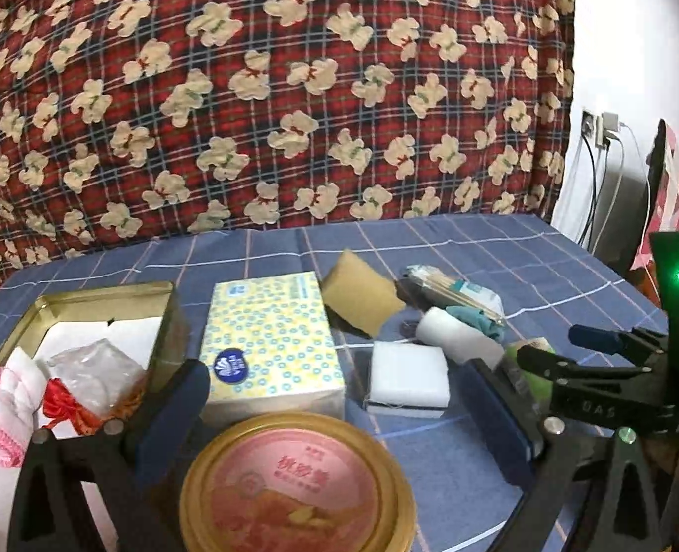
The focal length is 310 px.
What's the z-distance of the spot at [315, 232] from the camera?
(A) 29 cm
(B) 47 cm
B
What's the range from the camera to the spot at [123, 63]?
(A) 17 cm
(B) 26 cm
B
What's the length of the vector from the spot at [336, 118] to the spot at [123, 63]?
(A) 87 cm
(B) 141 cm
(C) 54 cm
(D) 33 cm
D
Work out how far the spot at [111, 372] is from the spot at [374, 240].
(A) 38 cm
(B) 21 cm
A
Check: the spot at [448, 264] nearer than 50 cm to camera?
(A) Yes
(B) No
A
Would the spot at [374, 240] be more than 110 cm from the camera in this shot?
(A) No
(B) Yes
A
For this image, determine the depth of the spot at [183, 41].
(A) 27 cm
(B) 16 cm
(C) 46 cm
A
